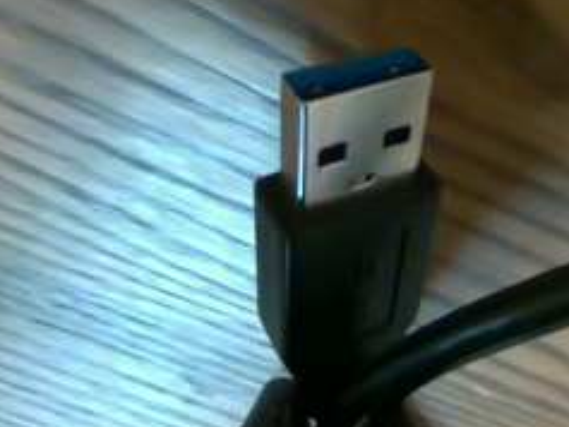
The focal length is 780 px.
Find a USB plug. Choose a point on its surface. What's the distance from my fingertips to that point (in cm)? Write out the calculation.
Where the fingertips would meet: at (337, 421), depth ≈ 9.5 cm
USB plug: at (346, 207), depth ≈ 7.9 cm
Forward = object depth - fingertip depth = 7.9 - 9.5 = -1.6 cm
Right of the fingertips ≈ 0.1 cm
Down from the fingertips ≈ -2.8 cm
Straight-line distance = √(forward² + right² + down²) = √((-1.6)² + 0.1² + (-2.8)²) = 3.2 cm
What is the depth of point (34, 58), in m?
0.086
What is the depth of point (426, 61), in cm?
8.2
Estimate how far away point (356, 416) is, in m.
0.084
